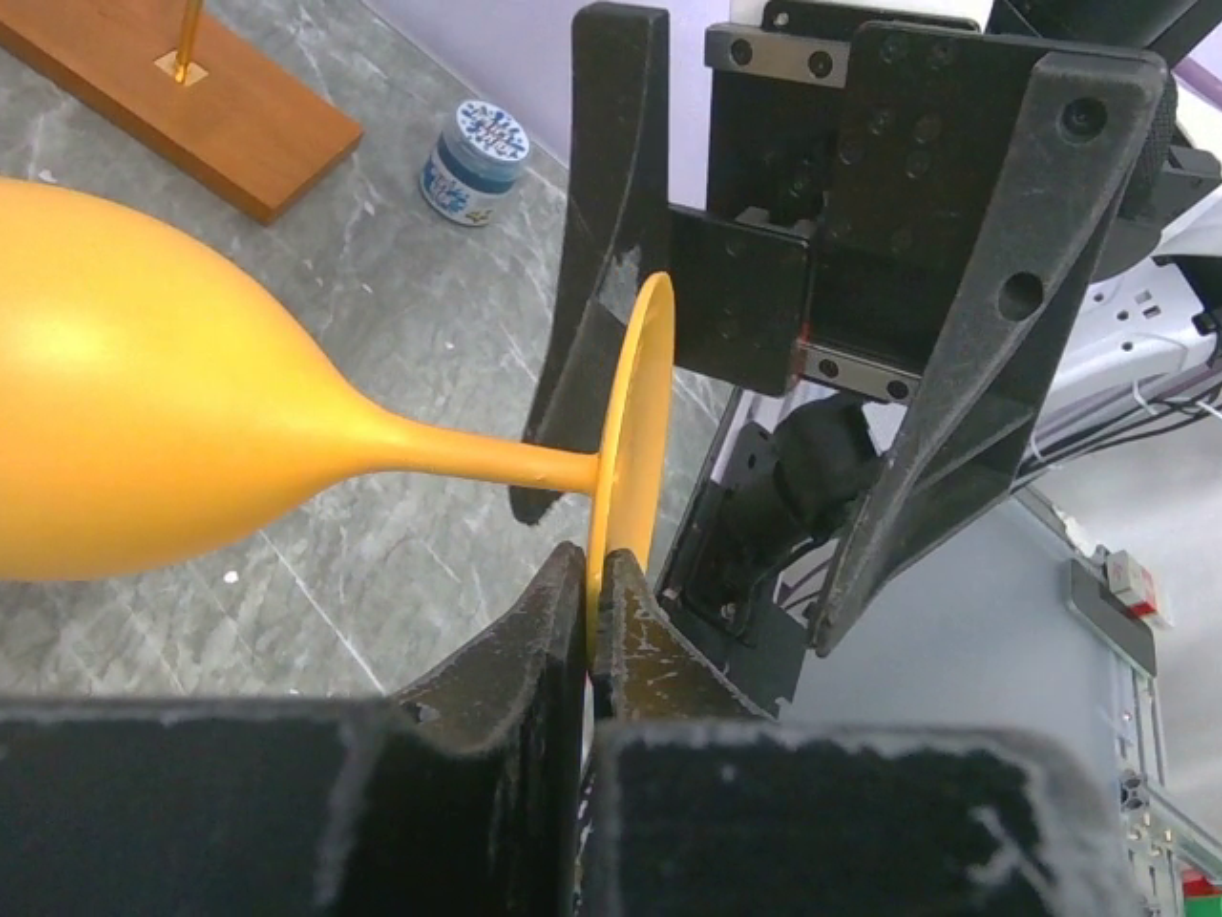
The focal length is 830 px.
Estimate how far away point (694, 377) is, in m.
0.706
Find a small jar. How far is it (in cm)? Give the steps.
Pixel: (474, 170)
Edges: (448, 218), (503, 109)
Size in the image = √((503 − 448)² + (218 − 109)²) = 122 px
Physical size ≈ 9.1 cm
Distance from the camera = focal length × physical size / size in the image = 830 × 9.1 / 122 = 61.9 cm
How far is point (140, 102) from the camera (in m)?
0.512
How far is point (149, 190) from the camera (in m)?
0.509
